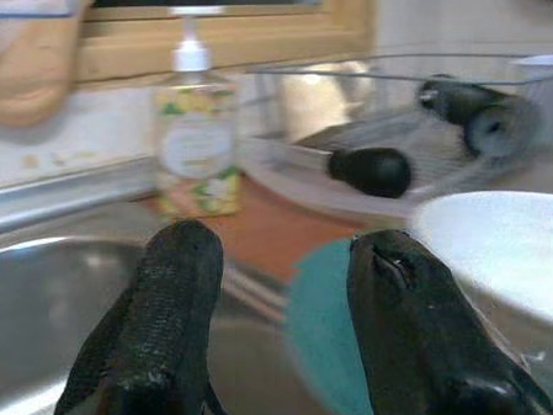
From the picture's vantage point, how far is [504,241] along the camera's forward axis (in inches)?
11.13

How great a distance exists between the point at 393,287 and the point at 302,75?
1.611 feet

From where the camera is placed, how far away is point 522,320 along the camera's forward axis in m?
0.163

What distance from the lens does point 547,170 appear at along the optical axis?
55.5 cm

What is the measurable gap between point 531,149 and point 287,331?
1.648ft

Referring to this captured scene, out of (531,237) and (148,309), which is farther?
(531,237)

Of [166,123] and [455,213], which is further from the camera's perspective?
[166,123]

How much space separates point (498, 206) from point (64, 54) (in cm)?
38.8

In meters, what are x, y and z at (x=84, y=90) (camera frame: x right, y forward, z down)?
(-0.194, 0.487, -0.118)

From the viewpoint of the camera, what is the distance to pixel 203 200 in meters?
0.453

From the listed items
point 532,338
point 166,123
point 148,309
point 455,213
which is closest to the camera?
point 148,309

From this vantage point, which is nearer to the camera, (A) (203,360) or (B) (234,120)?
(A) (203,360)

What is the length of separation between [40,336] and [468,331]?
16.43 inches

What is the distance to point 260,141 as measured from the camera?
603 millimetres

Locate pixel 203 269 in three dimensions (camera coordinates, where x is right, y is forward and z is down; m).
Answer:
(-0.012, 0.082, 0.010)

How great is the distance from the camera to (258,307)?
0.314 metres

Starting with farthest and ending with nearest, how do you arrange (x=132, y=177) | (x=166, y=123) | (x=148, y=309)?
1. (x=132, y=177)
2. (x=166, y=123)
3. (x=148, y=309)

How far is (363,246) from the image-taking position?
94 mm

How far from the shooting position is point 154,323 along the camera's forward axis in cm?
6.5

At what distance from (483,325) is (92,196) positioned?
0.457 metres

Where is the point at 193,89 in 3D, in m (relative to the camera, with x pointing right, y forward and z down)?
(-0.072, 0.424, -0.102)

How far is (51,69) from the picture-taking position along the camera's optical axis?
0.444m

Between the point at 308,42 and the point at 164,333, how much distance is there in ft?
2.166
